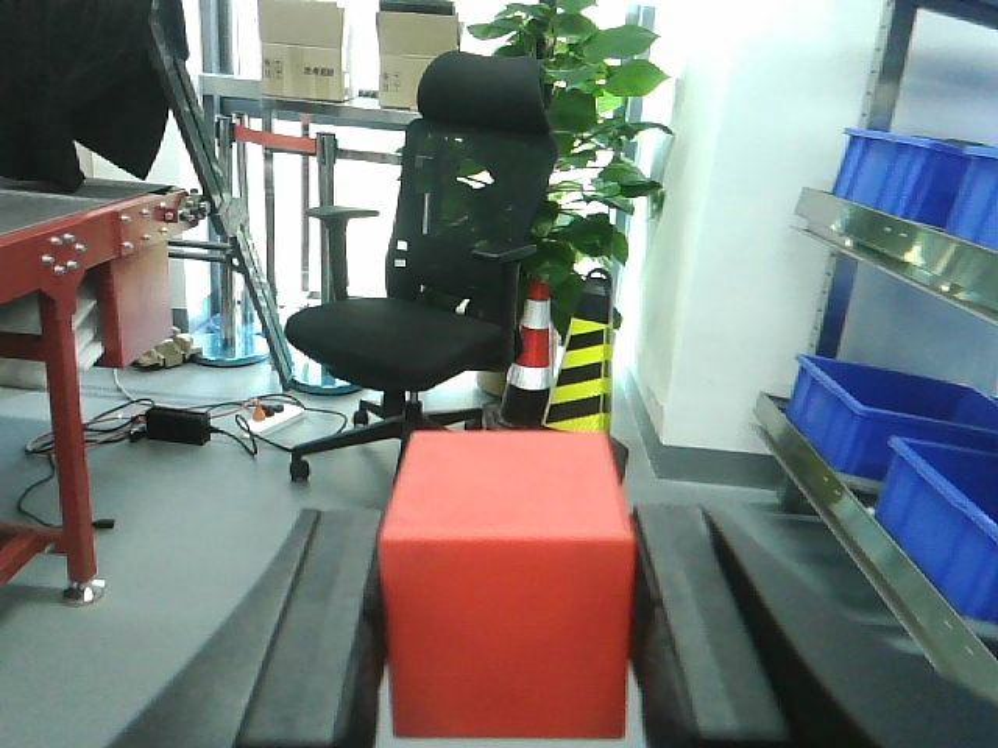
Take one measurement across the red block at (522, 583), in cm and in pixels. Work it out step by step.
Physical size ≈ 3.0 cm
Edge pixels: (381, 583), (633, 583)
Size in the image = 633 − 381 = 252 px
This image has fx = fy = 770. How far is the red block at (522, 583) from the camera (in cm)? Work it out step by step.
Distance from the camera = focal length × physical size / size in the image = 770 × 3.0 / 252 = 9.2 cm
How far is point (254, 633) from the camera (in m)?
0.080
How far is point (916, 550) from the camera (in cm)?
135.6
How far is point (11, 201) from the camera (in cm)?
149.4
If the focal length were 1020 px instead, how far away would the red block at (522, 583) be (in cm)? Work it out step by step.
Distance from the camera = focal length × physical size / size in the image = 1020 × 3.0 / 252 = 12.1 cm
